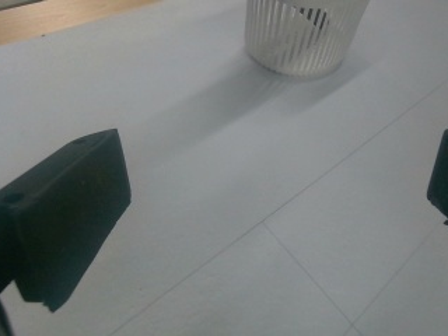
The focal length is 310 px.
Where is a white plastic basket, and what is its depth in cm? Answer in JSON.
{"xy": [298, 31], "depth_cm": 27.8}
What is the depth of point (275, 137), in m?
0.28
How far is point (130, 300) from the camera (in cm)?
19.2
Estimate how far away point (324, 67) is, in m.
0.33
